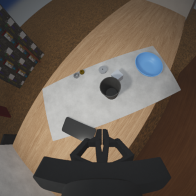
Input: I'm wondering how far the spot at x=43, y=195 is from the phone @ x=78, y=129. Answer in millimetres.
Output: 415 mm.
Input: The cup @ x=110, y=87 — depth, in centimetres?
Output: 46.4 cm.
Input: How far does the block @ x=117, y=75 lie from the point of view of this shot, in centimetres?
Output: 44.1 cm.
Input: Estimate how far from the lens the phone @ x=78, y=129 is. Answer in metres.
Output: 0.440 m.
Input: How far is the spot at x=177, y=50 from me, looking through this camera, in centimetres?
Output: 133.3 cm.
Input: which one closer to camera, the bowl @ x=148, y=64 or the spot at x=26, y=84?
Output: The bowl @ x=148, y=64.
